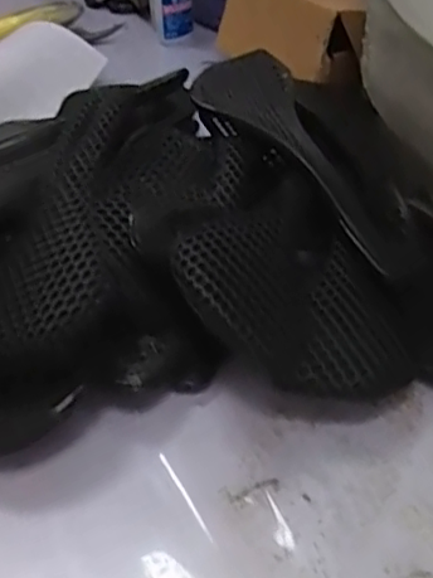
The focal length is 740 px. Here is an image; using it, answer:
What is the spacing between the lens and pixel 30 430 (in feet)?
1.155

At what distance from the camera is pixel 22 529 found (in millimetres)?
350

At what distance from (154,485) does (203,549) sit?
0.040 meters

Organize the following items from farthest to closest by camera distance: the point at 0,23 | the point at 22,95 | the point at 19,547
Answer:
the point at 0,23, the point at 22,95, the point at 19,547

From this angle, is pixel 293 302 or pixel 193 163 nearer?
pixel 293 302

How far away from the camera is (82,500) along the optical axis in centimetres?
35.9

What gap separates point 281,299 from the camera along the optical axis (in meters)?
0.380

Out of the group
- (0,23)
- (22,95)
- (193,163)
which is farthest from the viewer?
(0,23)

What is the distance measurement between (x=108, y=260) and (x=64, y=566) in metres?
0.152

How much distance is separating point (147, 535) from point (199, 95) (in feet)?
0.955

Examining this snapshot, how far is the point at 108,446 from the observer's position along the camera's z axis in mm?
383

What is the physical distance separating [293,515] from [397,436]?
0.069 m

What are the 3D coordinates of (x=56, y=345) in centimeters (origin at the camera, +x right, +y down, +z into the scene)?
(-7.9, 2.8, 36.1)

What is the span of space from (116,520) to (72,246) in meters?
0.140

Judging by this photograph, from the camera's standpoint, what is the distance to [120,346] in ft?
1.228

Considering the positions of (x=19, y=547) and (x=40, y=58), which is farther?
(x=40, y=58)

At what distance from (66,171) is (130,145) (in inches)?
2.15

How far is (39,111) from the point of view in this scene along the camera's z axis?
0.647 m

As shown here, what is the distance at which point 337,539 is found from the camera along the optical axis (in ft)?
1.111

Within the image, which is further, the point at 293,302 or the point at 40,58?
the point at 40,58

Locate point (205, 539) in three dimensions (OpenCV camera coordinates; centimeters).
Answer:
(-0.5, 11.2, 34.2)

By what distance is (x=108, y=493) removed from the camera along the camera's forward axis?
0.362m

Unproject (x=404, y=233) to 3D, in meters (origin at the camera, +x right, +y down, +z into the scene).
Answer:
(0.107, -0.032, 0.424)
